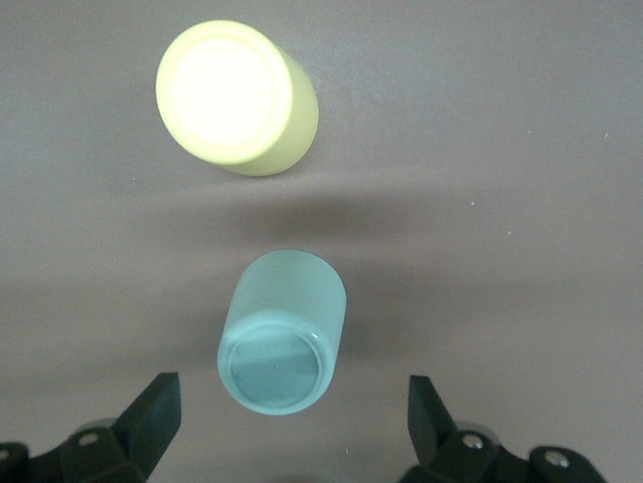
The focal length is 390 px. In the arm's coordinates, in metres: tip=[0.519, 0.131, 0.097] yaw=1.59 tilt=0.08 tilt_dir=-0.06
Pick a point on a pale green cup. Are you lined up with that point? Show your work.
Pale green cup: at (282, 333)
Going straight down, the gripper lands at: (300, 362)
Error right in the picture ≈ -0.008 m
Error up in the picture ≈ 0.014 m
Picture right, in the arm's axes = (cos(yaw), sin(yaw)) = (cos(1.59), sin(1.59)) = (-0.019, 1.000)
Picture up, in the arm's axes = (-sin(yaw), cos(yaw)) = (-1.000, -0.019)
Move = error right · picture right + error up · picture up = -0.008 · (-0.019, 1.000) + 0.014 · (-1.000, -0.019) = (-0.014, -0.008) m
New position = tip + move = (0.519, 0.131) + (-0.014, -0.008) = (0.505, 0.123) m
Length of the move = √((-0.014)² + (-0.008)²) = 0.016 m
Lined up (within 0.02 m)? 0.016 < 0.02, so yes
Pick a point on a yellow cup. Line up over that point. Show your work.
Yellow cup: at (236, 96)
Going straight down, the gripper lands at: (300, 362)
Error right in the picture ≈ -0.024 m
Error up in the picture ≈ 0.118 m
Picture right, in the arm's axes = (cos(yaw), sin(yaw)) = (cos(1.59), sin(1.59)) = (-0.019, 1.000)
Picture up, in the arm's axes = (-sin(yaw), cos(yaw)) = (-1.000, -0.019)
Move = error right · picture right + error up · picture up = -0.024 · (-0.019, 1.000) + 0.118 · (-1.000, -0.019) = (-0.118, -0.026) m
New position = tip + move = (0.519, 0.131) + (-0.118, -0.026) = (0.401, 0.105) m
Length of the move = √((-0.118)² + (-0.026)²) = 0.121 m
Lined up before the move (within 0.02 m)? 0.121 ≥ 0.02, so no
